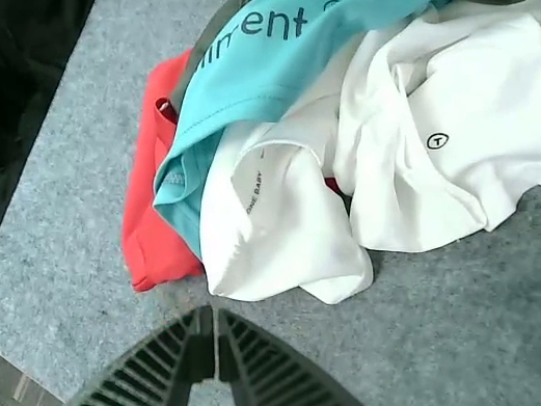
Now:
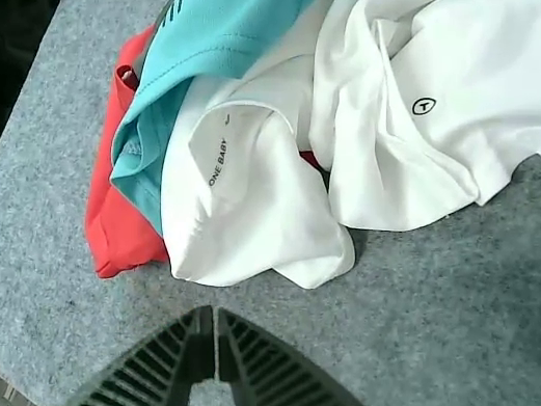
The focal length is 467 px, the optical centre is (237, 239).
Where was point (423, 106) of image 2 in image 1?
[436, 141]
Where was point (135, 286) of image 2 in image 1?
[165, 297]
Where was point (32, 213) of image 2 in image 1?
[64, 226]
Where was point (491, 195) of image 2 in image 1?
[498, 223]
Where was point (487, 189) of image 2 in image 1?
[494, 217]
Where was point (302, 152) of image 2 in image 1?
[326, 179]
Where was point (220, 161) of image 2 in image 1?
[256, 192]
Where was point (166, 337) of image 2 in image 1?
on the gripper
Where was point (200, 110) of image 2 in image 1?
[239, 147]
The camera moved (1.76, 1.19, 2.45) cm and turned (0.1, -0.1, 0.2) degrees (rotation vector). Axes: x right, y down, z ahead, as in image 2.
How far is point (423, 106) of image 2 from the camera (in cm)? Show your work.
In image 1: (436, 141)
Lens distortion: small
Without the rotation = (436, 141) rotated by (-0.1, 0.1, -0.2) degrees = (437, 141)
Parallax in y = 141 - 106 = 35 px
Pixels from centre = 141 - 239 = -98 px
Depth = (focal length * move down - pixels from centre * move ahead) / parallax = (467 * 1.19 - (-98) * 2.45) / 35 = (555.73 - (-240.1)) / 35 = 795.83 / 35 = 22.7 cm
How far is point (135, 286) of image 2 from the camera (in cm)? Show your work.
In image 1: (165, 297)
Lens distortion: small
Without the rotation = (165, 297) rotated by (-0.1, 0.1, -0.2) degrees = (166, 298)
Parallax in x = 166 - 135 = 31 px
Pixels from centre = 166 - 237 = -71 px
Depth = (focal length * move right - pixels from centre * move ahead) / parallax = (467 * 1.76 - (-71) * 2.45) / 31 = (821.92 - (-173.95)) / 31 = 995.87 / 31 = 32.1 cm
